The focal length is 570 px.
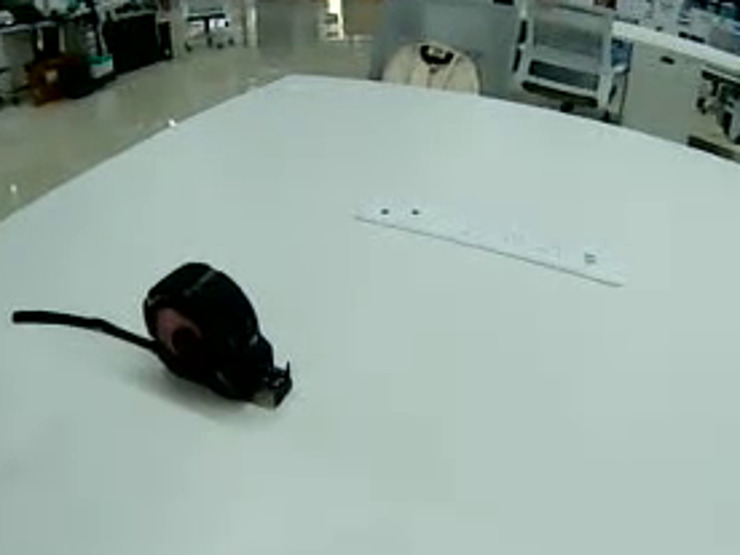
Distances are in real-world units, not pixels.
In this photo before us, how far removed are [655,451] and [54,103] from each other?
4950 millimetres

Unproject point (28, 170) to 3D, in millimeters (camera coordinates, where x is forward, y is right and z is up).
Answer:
(2881, -1991, 693)

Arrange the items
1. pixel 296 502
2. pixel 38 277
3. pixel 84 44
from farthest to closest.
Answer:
pixel 84 44 → pixel 38 277 → pixel 296 502

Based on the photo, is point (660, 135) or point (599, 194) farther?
point (660, 135)

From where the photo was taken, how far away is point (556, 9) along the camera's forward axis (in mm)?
2593

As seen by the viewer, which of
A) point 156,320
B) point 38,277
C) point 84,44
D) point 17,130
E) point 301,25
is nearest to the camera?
point 156,320

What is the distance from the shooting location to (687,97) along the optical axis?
2.630 metres

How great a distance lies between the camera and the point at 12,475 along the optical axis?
315 millimetres

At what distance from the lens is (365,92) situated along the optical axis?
1.082 m

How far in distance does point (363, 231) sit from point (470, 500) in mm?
336

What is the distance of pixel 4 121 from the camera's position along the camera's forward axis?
3.801 meters

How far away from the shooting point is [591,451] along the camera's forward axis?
351mm

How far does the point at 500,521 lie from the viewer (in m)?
0.306

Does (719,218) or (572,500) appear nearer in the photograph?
(572,500)

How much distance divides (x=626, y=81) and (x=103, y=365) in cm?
304.3

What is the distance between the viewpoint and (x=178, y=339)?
373mm

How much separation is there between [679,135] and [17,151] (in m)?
3.999

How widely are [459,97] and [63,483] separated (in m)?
0.976

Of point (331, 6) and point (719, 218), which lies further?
point (331, 6)

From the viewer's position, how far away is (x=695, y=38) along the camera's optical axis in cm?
439.7

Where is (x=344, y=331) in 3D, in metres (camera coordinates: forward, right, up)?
(0.454, -0.020, -0.043)

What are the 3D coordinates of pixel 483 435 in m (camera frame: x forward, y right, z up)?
(0.363, 0.077, -0.104)

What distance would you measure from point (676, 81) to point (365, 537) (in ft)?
10.188
